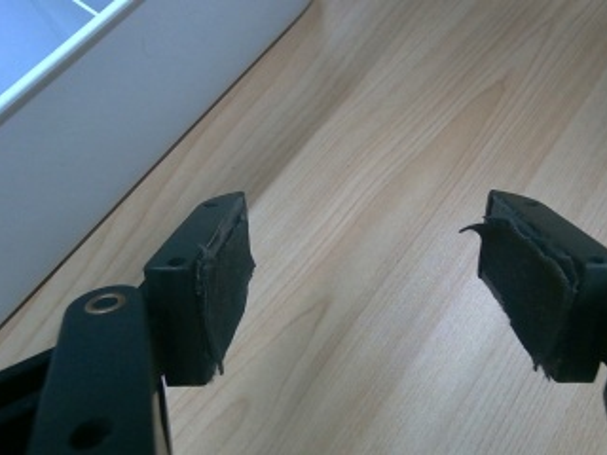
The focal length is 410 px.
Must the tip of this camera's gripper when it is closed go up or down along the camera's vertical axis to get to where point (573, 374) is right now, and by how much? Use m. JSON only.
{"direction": "down", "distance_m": 0.026}

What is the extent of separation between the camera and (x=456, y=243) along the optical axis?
177mm

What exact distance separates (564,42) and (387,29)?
0.314 feet

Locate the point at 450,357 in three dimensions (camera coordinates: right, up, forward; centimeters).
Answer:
(6.0, -5.3, 16.3)

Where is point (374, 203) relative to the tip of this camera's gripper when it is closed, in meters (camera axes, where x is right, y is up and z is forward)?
(0.013, 0.013, 0.072)

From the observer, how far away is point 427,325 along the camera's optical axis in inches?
6.57

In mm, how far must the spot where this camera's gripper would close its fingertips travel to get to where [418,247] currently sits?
74

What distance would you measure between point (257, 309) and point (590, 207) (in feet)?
0.522

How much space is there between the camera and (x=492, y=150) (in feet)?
0.623

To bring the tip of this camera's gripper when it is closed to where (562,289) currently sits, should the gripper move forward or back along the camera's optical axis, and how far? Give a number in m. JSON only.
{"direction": "back", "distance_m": 0.040}

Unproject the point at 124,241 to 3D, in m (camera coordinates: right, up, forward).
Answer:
(-0.074, -0.006, 0.179)

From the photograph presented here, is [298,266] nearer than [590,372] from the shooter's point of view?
No

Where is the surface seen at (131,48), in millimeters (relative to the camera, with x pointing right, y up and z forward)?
(-51, 53, 127)

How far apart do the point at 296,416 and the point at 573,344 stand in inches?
4.45

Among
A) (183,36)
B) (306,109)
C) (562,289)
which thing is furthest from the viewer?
(306,109)

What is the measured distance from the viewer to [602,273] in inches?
2.60

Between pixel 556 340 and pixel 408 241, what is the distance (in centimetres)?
10.6

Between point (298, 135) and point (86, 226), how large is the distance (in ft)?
0.316

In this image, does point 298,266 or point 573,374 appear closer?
point 573,374

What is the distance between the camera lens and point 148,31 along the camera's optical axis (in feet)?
0.420

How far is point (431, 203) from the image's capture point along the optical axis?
18.2cm

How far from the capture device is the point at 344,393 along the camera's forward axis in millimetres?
160

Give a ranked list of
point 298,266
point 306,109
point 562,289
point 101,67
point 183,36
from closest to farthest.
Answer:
1. point 562,289
2. point 101,67
3. point 183,36
4. point 298,266
5. point 306,109

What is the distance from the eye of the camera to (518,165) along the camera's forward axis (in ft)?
0.615

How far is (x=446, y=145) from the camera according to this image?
7.52 inches

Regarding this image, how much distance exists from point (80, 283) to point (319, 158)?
0.113 metres

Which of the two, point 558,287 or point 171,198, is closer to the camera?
point 558,287
